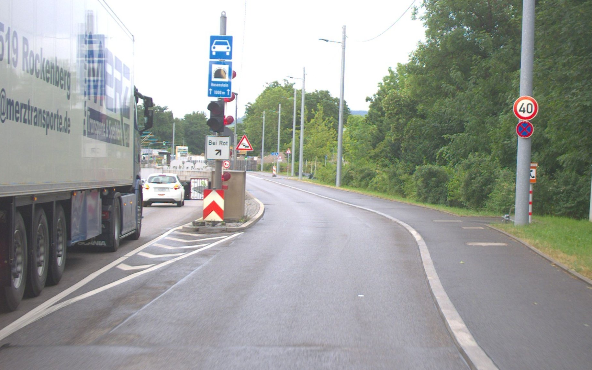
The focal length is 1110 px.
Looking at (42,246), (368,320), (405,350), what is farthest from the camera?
(42,246)

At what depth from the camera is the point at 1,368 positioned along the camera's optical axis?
26.2ft

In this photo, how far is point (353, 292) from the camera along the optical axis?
13.7 meters

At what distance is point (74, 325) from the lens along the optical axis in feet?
34.3

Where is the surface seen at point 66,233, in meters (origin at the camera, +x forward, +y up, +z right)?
(13.61, -0.59, -2.82)

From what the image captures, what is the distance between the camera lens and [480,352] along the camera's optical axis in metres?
9.05

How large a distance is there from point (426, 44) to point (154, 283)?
145ft

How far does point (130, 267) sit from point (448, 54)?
42504 millimetres

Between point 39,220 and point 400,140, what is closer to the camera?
point 39,220

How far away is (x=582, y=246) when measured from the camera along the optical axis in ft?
69.7

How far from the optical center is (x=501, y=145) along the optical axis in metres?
43.1

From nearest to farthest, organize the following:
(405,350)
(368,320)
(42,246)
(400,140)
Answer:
(405,350) < (368,320) < (42,246) < (400,140)

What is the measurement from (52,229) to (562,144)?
2950cm

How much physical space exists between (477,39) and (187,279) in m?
41.7

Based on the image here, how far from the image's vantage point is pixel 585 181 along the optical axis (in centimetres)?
3277

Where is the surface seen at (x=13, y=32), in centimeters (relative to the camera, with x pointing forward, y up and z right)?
(1000, 136, -255)

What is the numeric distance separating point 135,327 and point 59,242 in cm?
313

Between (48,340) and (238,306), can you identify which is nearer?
(48,340)

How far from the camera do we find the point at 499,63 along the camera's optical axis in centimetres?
4882

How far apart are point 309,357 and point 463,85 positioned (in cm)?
4041

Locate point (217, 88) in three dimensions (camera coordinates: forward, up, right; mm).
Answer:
(27120, 2336, -1910)

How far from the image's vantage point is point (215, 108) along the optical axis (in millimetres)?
27100

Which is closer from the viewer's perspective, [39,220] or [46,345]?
[46,345]
